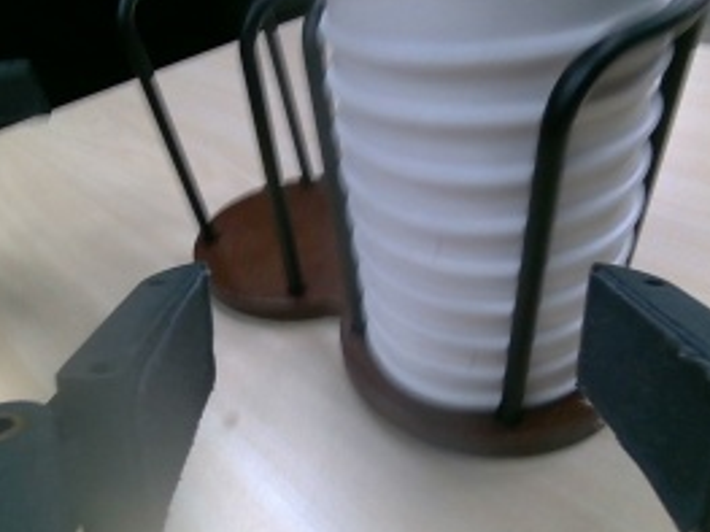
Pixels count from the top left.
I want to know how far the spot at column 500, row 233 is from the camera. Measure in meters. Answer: It's about 0.14m away.
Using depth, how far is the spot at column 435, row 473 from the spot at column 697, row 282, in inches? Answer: Roughly 5in.
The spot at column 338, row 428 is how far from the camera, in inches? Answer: It's roughly 8in from the lens.
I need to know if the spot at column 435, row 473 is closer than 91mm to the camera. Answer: nope
